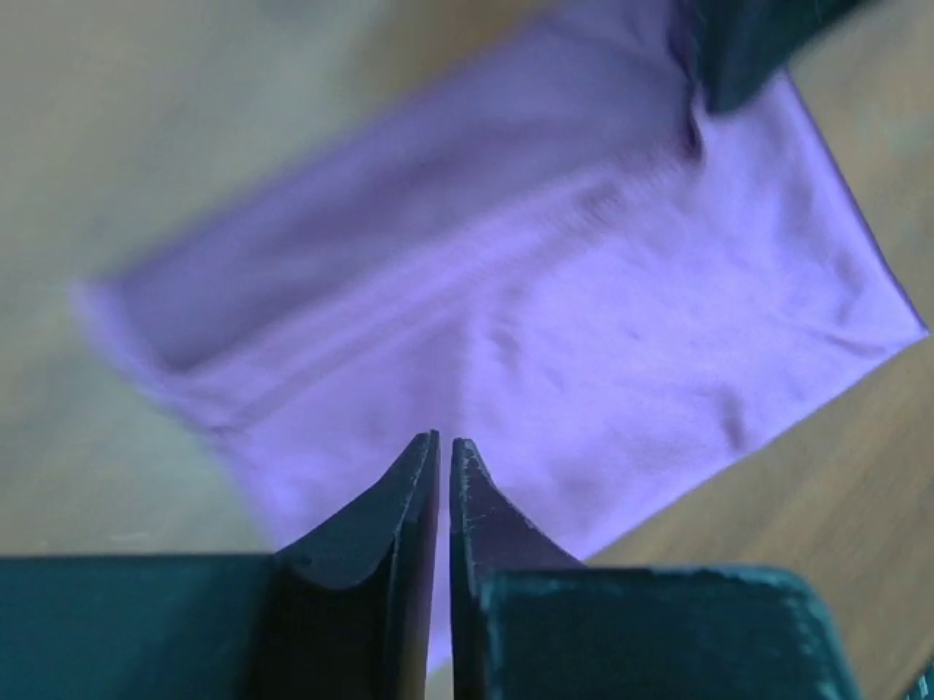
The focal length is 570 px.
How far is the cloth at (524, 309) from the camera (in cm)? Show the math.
Physical size ≈ 25.1 cm
Endpoints: (236, 480), (819, 135)
Size in the image = sqrt((819 - 236)^2 + (480 - 135)^2) = 677 px
Distance from the camera = focal length * physical size / size in the image = 570 * 25.1 / 677 = 21.1 cm
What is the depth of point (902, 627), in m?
0.241
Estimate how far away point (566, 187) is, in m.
0.201
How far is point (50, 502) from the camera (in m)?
0.199
